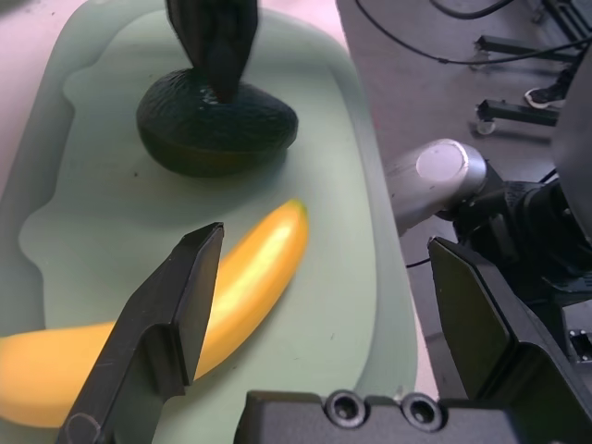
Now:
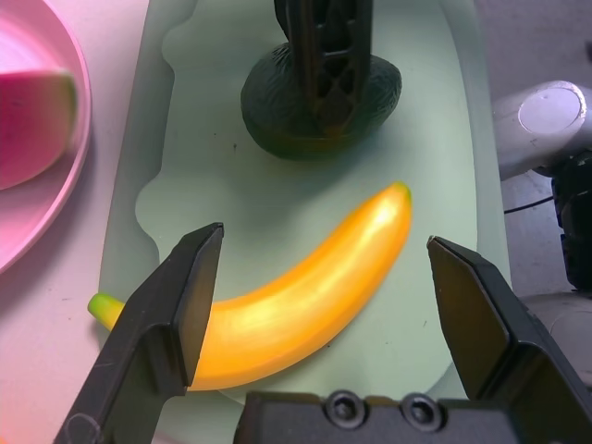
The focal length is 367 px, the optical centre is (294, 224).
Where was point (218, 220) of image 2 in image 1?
[114, 244]
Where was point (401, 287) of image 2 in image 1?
[307, 302]
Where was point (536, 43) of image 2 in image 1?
[433, 123]
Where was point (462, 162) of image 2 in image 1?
[356, 185]
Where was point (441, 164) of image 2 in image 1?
[337, 187]
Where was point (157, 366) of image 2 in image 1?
on the gripper
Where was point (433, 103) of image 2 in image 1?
[327, 137]
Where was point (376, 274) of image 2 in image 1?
[276, 284]
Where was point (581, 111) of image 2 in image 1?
[464, 161]
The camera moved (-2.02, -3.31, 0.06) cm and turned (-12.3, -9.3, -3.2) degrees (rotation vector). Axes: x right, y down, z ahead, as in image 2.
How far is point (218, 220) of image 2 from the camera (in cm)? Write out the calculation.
Match in image 1: (114, 244)
Lens distortion: small
Corrected for the turn = (114, 244) rotated by (12.3, 9.3, 3.2) degrees = (183, 158)
Parallax in y = 158 - 220 = -62 px
Pixels from centre = 158 - 224 = -66 px
Depth = (focal length * move down - pixels from centre * move ahead) / parallax = (367 * (-3.31) - (-66) * 0.06) / (-62) = (-1214.77 - (-3.96)) / (-62) = -1210.81 / (-62) = 19.5 cm
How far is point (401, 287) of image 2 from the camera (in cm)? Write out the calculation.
Match in image 1: (307, 302)
Lens distortion: small
Corrected for the turn = (307, 302) rotated by (12.3, 9.3, 3.2) degrees = (365, 225)
Parallax in y = 225 - 287 = -62 px
Pixels from centre = 225 - 224 = 1 px
Depth = (focal length * move down - pixels from centre * move ahead) / parallax = (367 * (-3.31) - 1 * 0.06) / (-62) = (-1214.77 - 0.06) / (-62) = -1214.83 / (-62) = 19.6 cm
